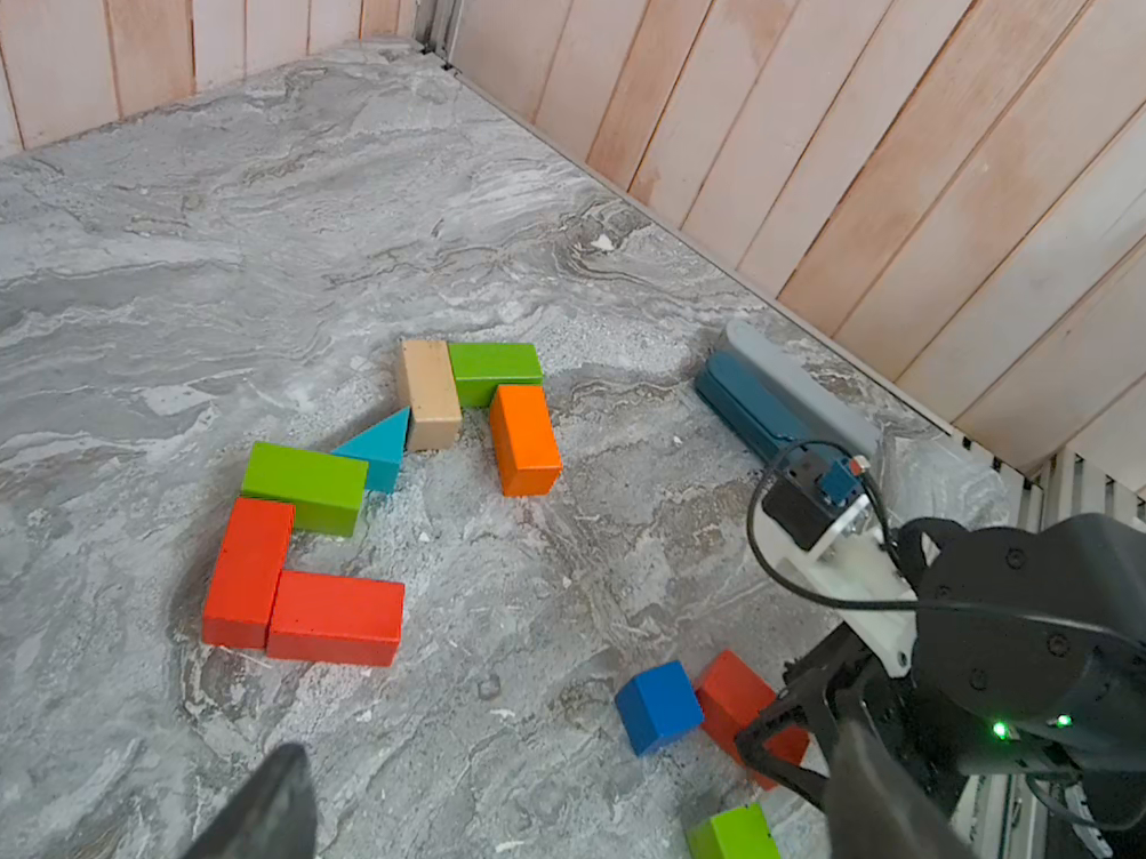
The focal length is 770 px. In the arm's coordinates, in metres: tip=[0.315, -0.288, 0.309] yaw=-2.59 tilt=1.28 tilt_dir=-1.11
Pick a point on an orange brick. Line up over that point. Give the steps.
Orange brick: pixel (335, 615)
Going straight down, the gripper lands: below the picture
Offset right in the picture ~ -0.038 m
Offset up in the picture ~ 0.141 m
Picture right, in the arm's axes = (cos(yaw), sin(yaw)) = (cos(-2.59), sin(-2.59)) = (-0.852, -0.524)
Picture up, in the arm's axes = (-sin(yaw), cos(yaw)) = (0.524, -0.852)
Move = offset right * picture right + offset up * picture up = -0.038 * (-0.852, -0.524) + 0.141 * (0.524, -0.852) = (0.106, -0.100) m
Target = tip + move = (0.315, -0.288) + (0.106, -0.100) = (0.421, -0.388) m
Length of the move = sqrt(0.106**2 + (-0.100)**2) = 0.146 m
Lined up before the move (within 0.02 m)? 0.146 >= 0.02, so no
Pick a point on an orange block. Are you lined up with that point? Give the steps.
Orange block: pixel (526, 448)
Going straight down, the gripper lands: below the picture
Offset right in the picture ~ 0.051 m
Offset up in the picture ~ 0.254 m
Picture right, in the arm's axes = (cos(yaw), sin(yaw)) = (cos(-2.59), sin(-2.59)) = (-0.852, -0.524)
Picture up, in the arm's axes = (-sin(yaw), cos(yaw)) = (0.524, -0.852)
Move = offset right * picture right + offset up * picture up = 0.051 * (-0.852, -0.524) + 0.254 * (0.524, -0.852) = (0.090, -0.243) m
Target = tip + move = (0.315, -0.288) + (0.090, -0.243) = (0.405, -0.531) m
Length of the move = sqrt(0.090**2 + (-0.243)**2) = 0.259 m
Lined up (within 0.02 m)? 0.259 >= 0.02, so no
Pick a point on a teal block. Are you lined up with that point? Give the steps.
Teal block: pixel (381, 443)
Going straight down, the gripper lands: below the picture
Offset right in the picture ~ -0.034 m
Offset up in the picture ~ 0.236 m
Picture right, in the arm's axes = (cos(yaw), sin(yaw)) = (cos(-2.59), sin(-2.59)) = (-0.852, -0.524)
Picture up, in the arm's axes = (-sin(yaw), cos(yaw)) = (0.524, -0.852)
Move = offset right * picture right + offset up * picture up = -0.034 * (-0.852, -0.524) + 0.236 * (0.524, -0.852) = (0.153, -0.183) m
Target = tip + move = (0.315, -0.288) + (0.153, -0.183) = (0.468, -0.471) m
Length of the move = sqrt(0.153**2 + (-0.183)**2) = 0.239 m
Lined up (within 0.02 m)? 0.239 >= 0.02, so no
